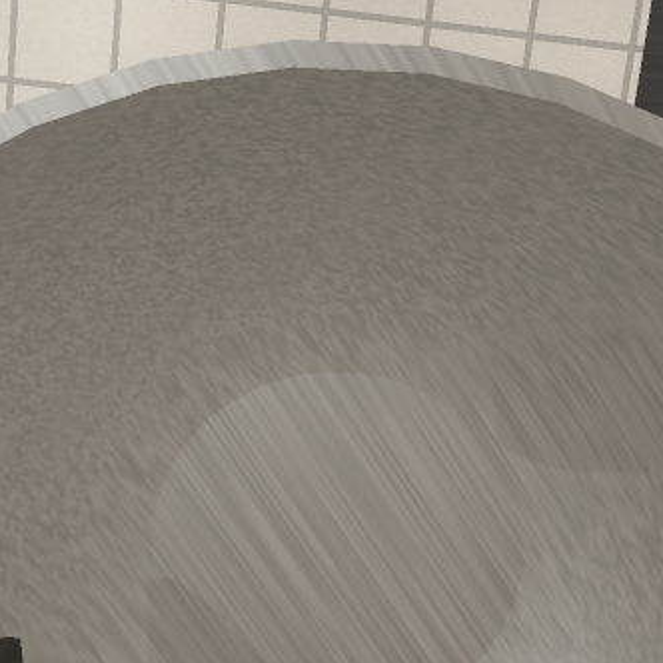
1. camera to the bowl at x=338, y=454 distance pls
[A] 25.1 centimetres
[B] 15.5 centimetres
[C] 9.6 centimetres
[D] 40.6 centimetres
[B]
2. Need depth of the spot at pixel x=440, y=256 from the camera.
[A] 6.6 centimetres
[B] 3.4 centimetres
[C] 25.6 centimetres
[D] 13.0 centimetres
[D]
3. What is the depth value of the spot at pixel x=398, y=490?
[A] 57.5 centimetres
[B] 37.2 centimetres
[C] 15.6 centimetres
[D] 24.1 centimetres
[C]
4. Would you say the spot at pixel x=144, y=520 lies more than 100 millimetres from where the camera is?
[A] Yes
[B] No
[A]
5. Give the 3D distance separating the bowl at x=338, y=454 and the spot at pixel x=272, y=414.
1.5 centimetres
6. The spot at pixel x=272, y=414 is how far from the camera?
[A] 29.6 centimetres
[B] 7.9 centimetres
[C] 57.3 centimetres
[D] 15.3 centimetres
[D]
